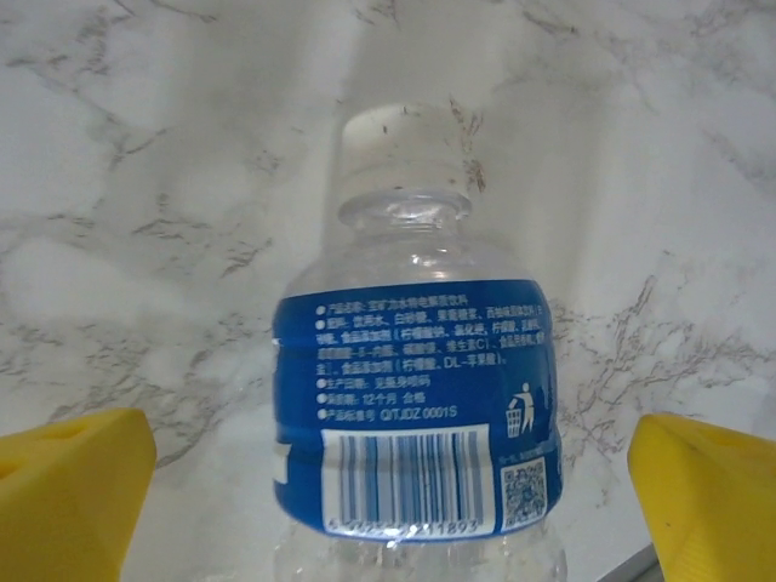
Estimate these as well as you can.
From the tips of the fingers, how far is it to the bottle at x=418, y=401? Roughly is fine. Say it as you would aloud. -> two centimetres
